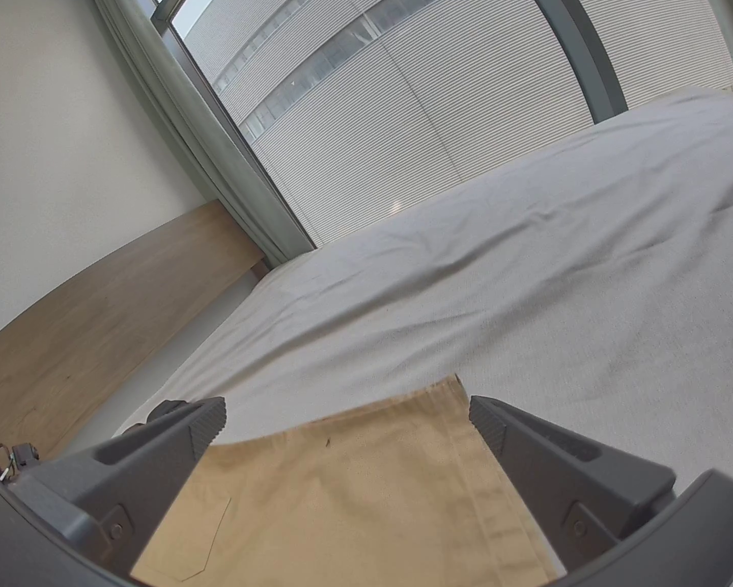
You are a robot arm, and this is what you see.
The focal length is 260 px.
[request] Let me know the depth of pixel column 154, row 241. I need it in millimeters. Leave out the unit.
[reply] 864
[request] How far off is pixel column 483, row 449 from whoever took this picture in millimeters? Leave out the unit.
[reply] 175
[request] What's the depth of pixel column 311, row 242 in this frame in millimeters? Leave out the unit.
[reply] 1279
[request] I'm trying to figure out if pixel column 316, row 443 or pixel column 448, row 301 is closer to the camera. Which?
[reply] pixel column 316, row 443
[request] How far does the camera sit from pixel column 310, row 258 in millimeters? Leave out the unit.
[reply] 1092
